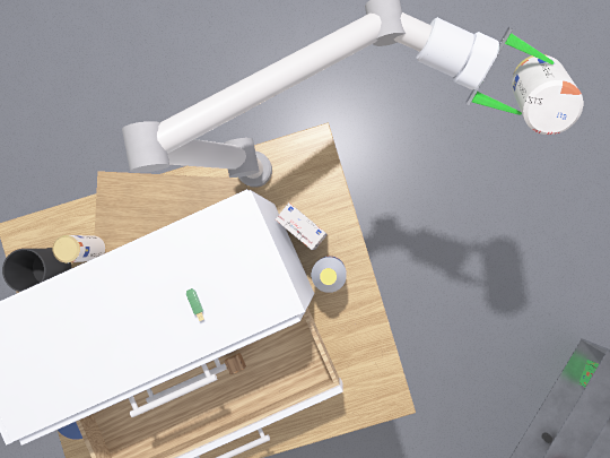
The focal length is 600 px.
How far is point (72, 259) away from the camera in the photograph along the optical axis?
1.165 meters

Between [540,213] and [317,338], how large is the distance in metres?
1.302

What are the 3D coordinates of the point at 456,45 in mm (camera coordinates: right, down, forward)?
(235, -283, 928)

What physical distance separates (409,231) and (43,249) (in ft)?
4.163

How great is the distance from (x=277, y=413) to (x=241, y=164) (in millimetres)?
461

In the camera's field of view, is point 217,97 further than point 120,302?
No

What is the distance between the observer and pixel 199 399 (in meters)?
1.182

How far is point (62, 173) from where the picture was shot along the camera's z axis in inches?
86.84

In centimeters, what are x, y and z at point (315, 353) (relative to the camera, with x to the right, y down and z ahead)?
(2.1, 24.3, 117.0)

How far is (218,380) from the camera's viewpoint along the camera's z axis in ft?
3.873

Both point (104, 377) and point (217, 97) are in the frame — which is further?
point (104, 377)

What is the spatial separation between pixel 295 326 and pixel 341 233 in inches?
8.87

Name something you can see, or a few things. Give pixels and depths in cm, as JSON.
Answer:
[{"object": "bottle", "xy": [329, 274], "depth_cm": 108.2}, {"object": "plug", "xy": [194, 303], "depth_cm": 92.6}, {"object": "mug", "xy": [31, 267], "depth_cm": 129.4}, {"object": "can", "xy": [78, 248], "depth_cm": 116.5}]

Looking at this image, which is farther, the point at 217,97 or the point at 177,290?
the point at 177,290

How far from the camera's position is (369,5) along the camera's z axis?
93.9cm

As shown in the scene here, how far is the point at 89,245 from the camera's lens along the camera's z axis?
1.213 metres

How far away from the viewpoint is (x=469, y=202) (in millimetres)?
2118

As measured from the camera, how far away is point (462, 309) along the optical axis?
2.110 metres
